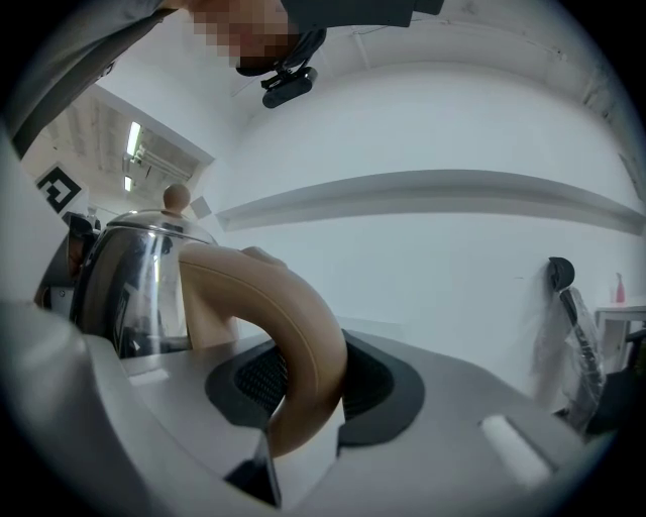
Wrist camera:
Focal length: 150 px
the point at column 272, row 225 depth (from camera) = 113.4 cm
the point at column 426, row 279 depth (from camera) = 64.6 cm
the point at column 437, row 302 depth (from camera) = 60.4 cm
